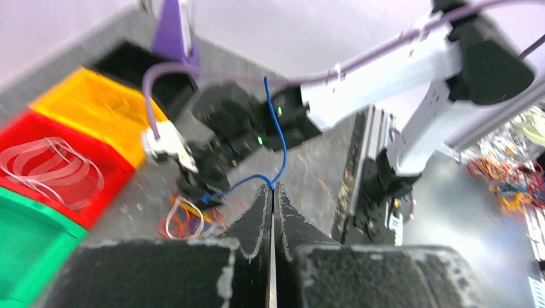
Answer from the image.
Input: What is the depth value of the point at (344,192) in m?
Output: About 0.641 m.
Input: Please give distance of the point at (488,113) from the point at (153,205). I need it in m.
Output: About 0.846 m.
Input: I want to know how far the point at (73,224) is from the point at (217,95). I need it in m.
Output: About 0.285 m.
